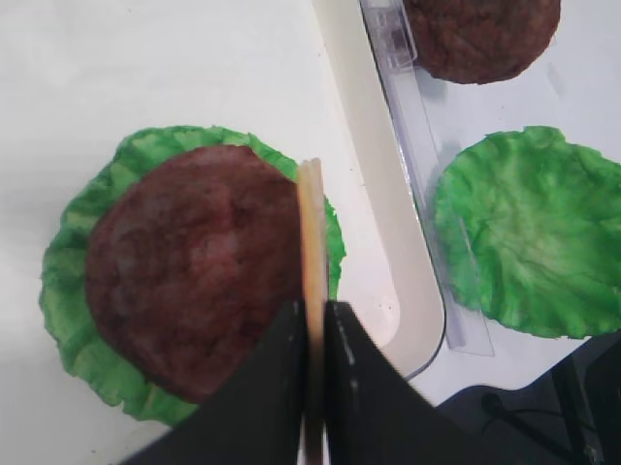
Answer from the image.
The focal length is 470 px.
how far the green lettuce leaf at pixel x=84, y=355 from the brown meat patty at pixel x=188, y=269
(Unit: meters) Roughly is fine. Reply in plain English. I get 0.05 meters.
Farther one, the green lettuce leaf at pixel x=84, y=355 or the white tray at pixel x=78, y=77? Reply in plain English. The white tray, it's more distant.
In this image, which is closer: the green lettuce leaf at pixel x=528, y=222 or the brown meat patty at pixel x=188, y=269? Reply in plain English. Closer: the brown meat patty
